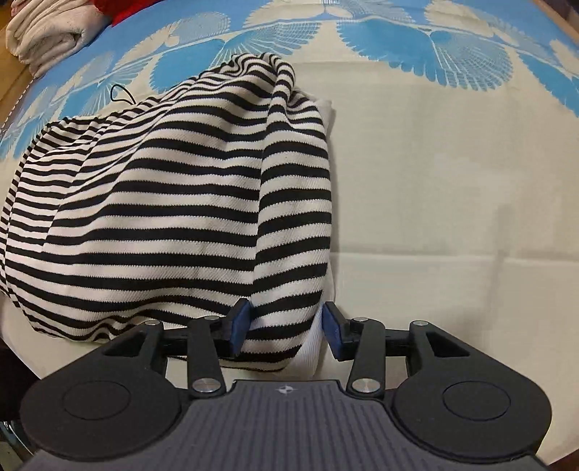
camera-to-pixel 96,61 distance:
44.9 cm.
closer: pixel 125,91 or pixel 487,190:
Pixel 487,190.
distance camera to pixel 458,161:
19.6 cm.
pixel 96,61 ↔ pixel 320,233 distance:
75.3 cm.
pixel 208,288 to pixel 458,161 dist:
22.8 cm.
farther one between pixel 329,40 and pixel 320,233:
Pixel 329,40.
